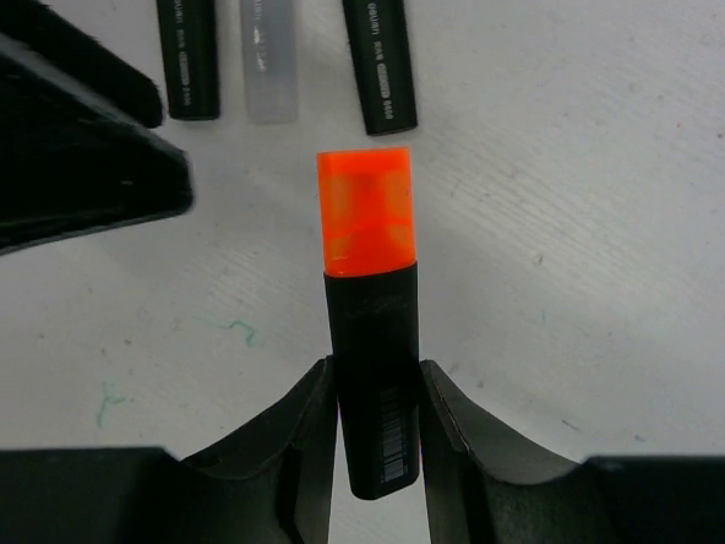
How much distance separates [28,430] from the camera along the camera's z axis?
0.894 ft

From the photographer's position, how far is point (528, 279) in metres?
0.223

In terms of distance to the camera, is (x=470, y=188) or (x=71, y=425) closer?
(x=470, y=188)

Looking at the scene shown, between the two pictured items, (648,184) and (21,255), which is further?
(21,255)

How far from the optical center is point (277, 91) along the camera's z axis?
0.718ft

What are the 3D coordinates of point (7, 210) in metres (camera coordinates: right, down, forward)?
(-0.059, -0.010, 0.083)

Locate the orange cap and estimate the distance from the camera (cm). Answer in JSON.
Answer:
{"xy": [368, 215], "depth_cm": 12.2}

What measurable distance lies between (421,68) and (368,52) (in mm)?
27

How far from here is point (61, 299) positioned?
0.260m

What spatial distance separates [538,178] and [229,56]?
15.5cm

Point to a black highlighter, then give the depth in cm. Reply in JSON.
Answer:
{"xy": [374, 336], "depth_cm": 13.0}

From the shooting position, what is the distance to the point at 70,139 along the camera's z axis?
8.2cm

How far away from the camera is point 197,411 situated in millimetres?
255

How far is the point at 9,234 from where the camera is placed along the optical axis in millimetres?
84

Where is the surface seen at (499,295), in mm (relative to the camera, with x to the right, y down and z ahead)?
(65, 11, 225)

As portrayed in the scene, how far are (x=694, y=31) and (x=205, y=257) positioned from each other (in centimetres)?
24.5

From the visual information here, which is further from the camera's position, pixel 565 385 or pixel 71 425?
pixel 71 425

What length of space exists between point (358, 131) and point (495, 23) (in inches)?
3.01

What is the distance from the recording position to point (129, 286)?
253mm
